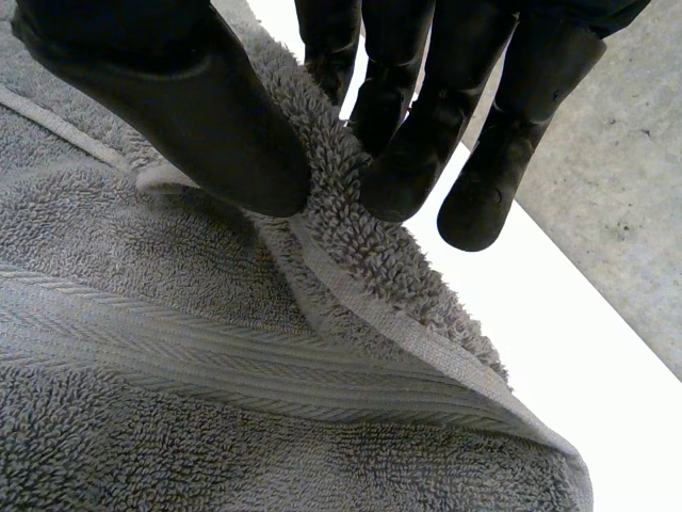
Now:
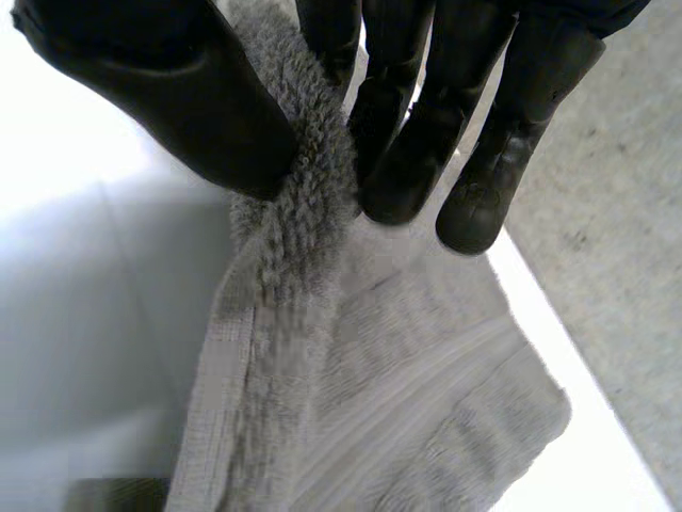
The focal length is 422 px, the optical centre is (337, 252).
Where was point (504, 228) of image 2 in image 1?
[539, 229]
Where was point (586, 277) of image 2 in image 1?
[637, 266]
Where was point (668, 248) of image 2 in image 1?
out of view
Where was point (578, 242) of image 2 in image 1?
[620, 232]
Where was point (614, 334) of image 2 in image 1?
[680, 319]
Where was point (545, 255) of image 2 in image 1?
[589, 250]
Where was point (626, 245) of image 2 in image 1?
[672, 227]
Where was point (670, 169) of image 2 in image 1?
out of view
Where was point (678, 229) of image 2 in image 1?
out of view
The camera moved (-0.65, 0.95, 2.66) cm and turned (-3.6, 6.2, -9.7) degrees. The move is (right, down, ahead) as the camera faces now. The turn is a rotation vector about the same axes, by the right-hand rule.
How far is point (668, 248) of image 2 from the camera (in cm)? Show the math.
In image 1: out of view, so can't triangulate
Depth ≈ 48.7 cm
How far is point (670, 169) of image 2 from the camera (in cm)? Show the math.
In image 1: out of view, so can't triangulate
Depth ≈ 48.1 cm
